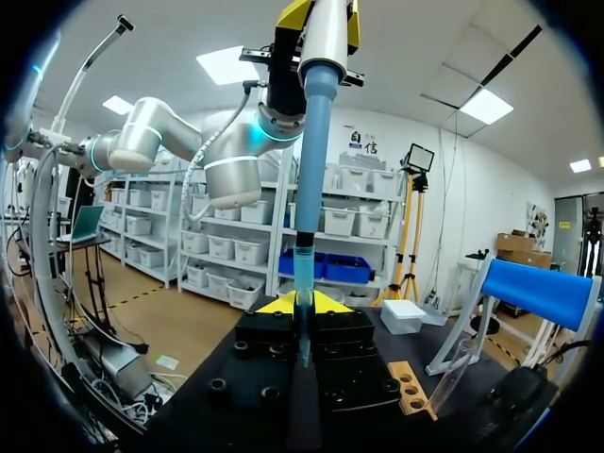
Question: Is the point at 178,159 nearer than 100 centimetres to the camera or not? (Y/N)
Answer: N

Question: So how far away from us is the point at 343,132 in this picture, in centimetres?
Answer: around 235.2 centimetres

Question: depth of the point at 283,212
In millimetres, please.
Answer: around 1861 millimetres

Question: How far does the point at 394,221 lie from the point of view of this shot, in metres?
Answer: around 2.092 metres

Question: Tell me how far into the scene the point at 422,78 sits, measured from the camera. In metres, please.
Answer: around 1.406 metres

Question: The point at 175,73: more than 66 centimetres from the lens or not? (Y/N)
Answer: Y

